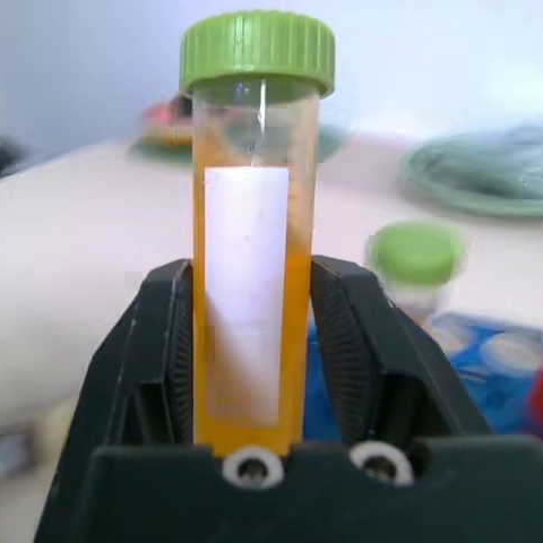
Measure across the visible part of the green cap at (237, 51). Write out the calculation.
True size ≈ 3.0 cm
Opposite edges: (181, 50), (334, 54)
Apparent size = √((334 - 181)² + (54 - 50)²) = 153 px
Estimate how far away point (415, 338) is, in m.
0.069
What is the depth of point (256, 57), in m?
0.080
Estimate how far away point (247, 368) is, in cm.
9.7
